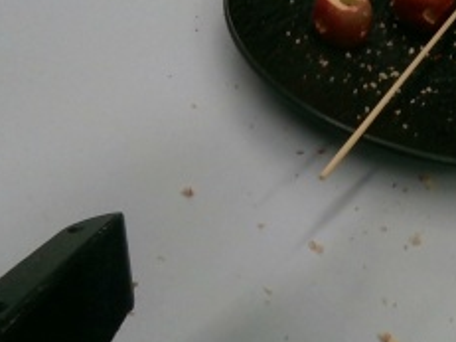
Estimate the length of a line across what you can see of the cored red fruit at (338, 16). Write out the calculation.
Physical size ≈ 2.8 cm
Opposite edges: (312, 16), (372, 16)
Size in the image = 372 - 312 = 60 px
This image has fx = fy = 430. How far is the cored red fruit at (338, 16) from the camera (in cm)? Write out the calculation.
Distance = focal length * physical size / size in the image = 430 * 2.8 / 60 = 20.1 cm
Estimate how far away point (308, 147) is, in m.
0.18
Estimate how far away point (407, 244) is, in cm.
16.2
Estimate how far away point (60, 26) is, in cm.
22.1
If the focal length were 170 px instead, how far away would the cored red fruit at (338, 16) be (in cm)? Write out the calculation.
Distance = focal length * physical size / size in the image = 170 * 2.8 / 60 = 7.9 cm
